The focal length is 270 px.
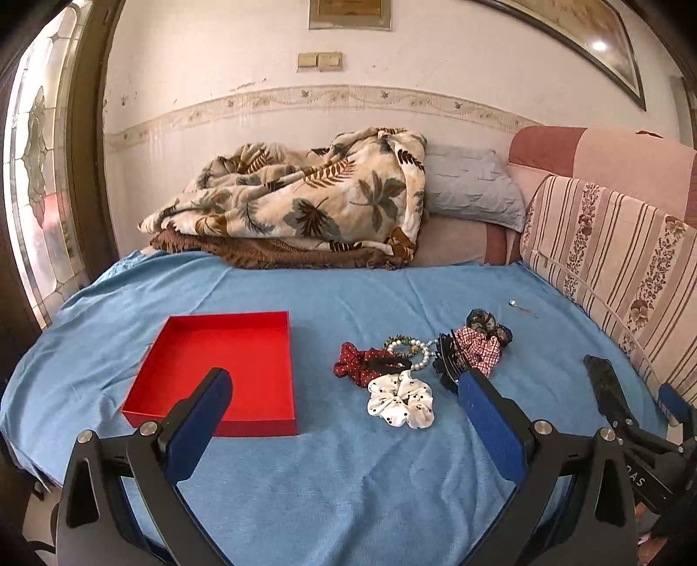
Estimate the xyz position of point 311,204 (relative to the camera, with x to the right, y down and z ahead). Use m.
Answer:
(-0.089, -0.224, 0.654)

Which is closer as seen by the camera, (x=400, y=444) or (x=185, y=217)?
(x=400, y=444)

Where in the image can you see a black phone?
(608, 388)

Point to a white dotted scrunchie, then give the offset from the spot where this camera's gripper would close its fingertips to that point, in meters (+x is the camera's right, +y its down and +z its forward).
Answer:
[401, 399], offset (0.069, 0.099, 0.184)

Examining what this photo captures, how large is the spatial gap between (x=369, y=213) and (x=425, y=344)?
1.247 ft

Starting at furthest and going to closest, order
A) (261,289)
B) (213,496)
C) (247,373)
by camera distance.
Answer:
(261,289)
(247,373)
(213,496)

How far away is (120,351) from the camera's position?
360mm

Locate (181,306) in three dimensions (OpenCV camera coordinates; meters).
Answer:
(-0.367, 0.031, 0.516)

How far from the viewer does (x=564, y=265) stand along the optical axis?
55.3 cm

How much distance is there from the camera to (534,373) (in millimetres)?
360

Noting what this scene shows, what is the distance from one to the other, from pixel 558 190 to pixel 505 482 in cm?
75.4

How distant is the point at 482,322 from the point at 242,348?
410 millimetres

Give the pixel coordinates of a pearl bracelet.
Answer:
(413, 345)

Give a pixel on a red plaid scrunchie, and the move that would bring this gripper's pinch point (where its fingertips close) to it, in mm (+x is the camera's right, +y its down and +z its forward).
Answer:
(479,351), offset (203, 54, 236)

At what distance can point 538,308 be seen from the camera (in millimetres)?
538

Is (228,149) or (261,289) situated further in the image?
(228,149)

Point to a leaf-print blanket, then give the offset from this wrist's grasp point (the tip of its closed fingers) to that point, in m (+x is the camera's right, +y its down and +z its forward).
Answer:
(305, 200), offset (-0.105, -0.270, 0.525)

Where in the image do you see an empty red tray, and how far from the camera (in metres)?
(250, 363), 0.390 metres

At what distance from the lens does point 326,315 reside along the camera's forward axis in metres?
0.528

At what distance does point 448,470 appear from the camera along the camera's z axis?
23.8 centimetres

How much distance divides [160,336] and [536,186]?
42.59 inches

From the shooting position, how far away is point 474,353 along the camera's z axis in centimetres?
37.3

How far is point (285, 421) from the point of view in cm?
27.1
